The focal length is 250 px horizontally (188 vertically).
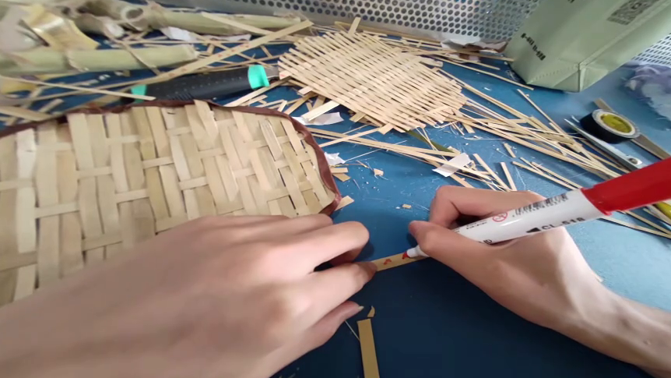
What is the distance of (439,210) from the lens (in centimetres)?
14.9

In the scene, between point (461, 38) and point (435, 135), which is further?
point (461, 38)

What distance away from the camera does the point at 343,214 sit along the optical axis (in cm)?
20.0

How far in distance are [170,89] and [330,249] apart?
24.0cm

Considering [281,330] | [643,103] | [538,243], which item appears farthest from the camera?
[643,103]

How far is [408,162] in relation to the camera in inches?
9.11

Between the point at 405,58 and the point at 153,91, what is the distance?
0.948 ft

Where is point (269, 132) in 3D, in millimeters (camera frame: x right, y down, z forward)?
(-54, -64, 215)

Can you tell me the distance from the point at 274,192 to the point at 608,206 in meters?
0.189

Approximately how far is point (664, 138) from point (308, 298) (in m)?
0.568

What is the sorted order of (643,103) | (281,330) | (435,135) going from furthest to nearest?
(643,103) → (435,135) → (281,330)

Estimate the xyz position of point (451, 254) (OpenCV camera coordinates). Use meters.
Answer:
(0.063, 0.047, 0.128)

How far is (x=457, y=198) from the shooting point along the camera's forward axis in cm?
14.0

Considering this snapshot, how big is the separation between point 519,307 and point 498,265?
0.102ft

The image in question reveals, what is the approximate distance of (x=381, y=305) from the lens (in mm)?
164

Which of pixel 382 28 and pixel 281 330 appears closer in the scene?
pixel 281 330

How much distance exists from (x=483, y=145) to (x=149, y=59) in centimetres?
35.7

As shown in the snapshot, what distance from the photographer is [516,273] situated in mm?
116

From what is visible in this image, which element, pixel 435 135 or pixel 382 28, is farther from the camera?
pixel 382 28

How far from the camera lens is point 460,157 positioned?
0.757 feet

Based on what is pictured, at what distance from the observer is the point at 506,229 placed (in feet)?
0.381

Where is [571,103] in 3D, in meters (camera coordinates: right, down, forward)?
(0.362, -0.173, 0.318)

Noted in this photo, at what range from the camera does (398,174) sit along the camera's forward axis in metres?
0.223
